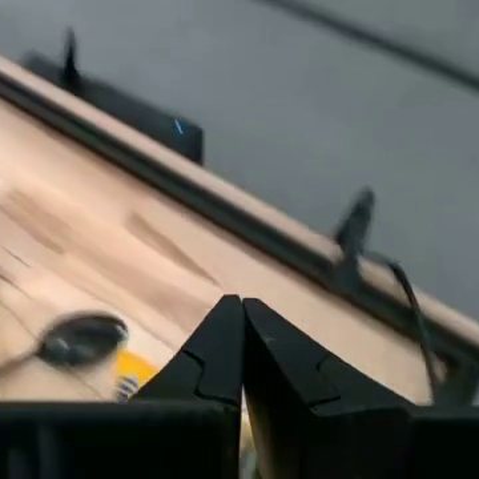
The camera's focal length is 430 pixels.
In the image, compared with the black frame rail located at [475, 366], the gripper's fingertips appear higher.
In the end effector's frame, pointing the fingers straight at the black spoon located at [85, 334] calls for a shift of 10.5cm left and 13.8cm down.
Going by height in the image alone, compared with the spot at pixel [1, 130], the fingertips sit lower.
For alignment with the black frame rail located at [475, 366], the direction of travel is right.
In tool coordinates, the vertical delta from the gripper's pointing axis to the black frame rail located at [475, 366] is 15.3cm down.
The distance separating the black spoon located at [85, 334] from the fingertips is 26.8cm.
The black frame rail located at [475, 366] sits 33.4cm from the camera.
